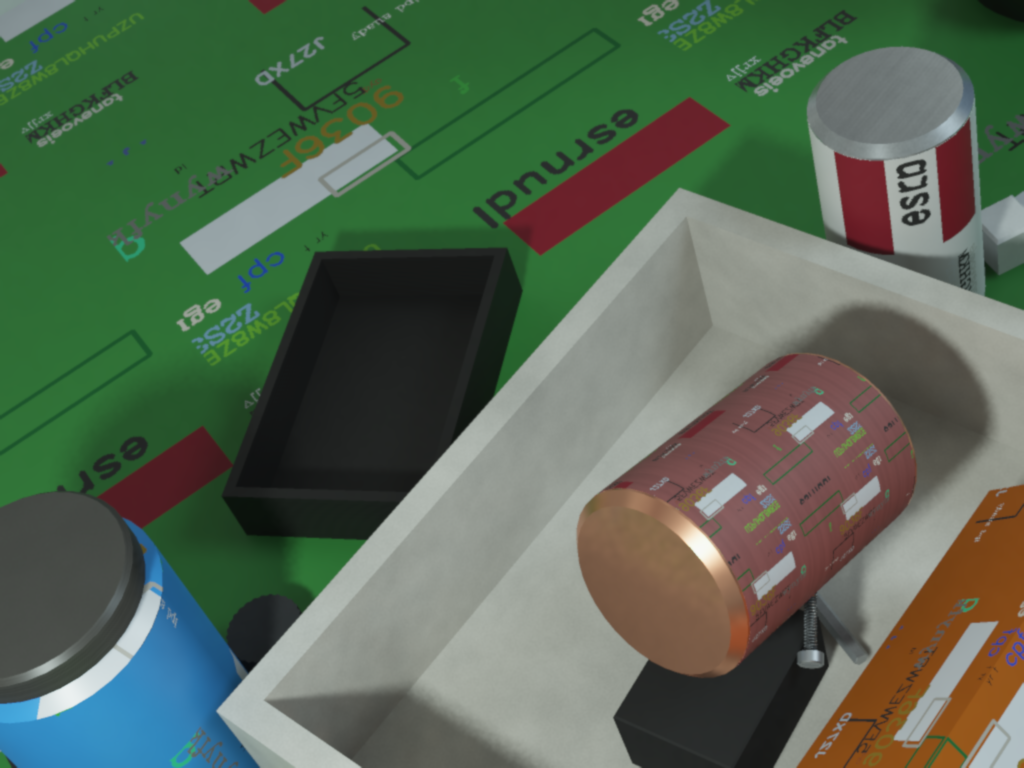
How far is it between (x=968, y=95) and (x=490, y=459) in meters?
0.239

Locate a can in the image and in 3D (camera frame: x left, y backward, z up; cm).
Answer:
(745,513), at (-7.6, -54.2, -4.2)

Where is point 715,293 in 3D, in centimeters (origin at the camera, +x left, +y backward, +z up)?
(-9.2, -74.9, 4.1)

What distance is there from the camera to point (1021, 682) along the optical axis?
0.522 m

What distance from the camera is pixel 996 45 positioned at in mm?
847

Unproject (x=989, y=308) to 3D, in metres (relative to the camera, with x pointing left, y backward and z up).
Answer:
(-0.185, -0.644, 0.029)

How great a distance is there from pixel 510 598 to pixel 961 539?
194 millimetres

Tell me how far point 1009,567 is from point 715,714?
0.386 feet

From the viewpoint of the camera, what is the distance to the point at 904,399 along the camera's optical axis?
0.712 meters

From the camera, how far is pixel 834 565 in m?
0.572

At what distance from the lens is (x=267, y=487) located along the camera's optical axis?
0.772 metres

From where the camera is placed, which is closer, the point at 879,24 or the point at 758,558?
the point at 758,558

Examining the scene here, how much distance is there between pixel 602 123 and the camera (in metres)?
0.886

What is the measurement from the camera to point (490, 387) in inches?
30.56

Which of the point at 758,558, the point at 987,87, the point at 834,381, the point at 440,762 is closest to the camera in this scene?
the point at 758,558

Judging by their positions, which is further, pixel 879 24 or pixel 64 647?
pixel 879 24

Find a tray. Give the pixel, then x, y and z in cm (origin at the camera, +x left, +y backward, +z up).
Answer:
[371, 386], at (6.8, -80.0, -0.1)

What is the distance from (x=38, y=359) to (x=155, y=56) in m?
0.247

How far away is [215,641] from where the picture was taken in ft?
2.088
